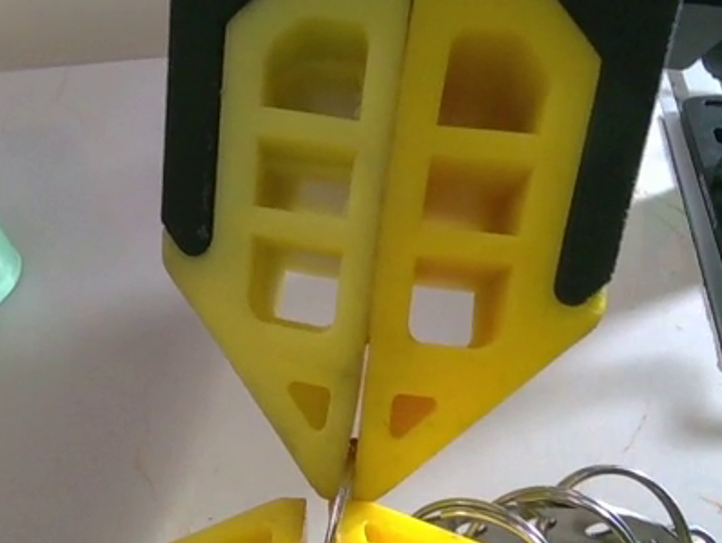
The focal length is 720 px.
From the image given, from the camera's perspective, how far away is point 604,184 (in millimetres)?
75

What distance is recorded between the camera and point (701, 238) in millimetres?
388

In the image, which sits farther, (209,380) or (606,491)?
(209,380)

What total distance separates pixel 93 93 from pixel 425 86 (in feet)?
1.995

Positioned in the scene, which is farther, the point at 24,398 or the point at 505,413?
the point at 24,398

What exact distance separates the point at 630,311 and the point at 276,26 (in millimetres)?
322

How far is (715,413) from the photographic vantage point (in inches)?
12.38

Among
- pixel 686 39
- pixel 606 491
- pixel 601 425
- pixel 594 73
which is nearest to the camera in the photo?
pixel 594 73

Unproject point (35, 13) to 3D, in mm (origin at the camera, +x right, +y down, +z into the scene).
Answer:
(-345, -273, 727)

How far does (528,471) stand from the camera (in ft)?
1.001

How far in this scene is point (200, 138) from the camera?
3.01 inches

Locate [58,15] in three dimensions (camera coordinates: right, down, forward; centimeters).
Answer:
(-31.8, -26.9, 72.5)

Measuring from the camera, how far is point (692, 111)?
0.457 metres

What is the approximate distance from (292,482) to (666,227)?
241mm

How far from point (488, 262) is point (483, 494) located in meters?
0.244

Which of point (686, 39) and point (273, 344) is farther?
point (686, 39)

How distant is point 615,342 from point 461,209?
0.950 ft

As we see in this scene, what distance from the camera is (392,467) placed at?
0.278 feet

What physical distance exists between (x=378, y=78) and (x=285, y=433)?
42 mm

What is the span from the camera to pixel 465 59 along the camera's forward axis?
0.075 meters

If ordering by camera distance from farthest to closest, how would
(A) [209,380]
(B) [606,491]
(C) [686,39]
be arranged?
(A) [209,380]
(B) [606,491]
(C) [686,39]

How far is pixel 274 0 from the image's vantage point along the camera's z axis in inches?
2.86

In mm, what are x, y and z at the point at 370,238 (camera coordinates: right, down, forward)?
(1, -4, 78)
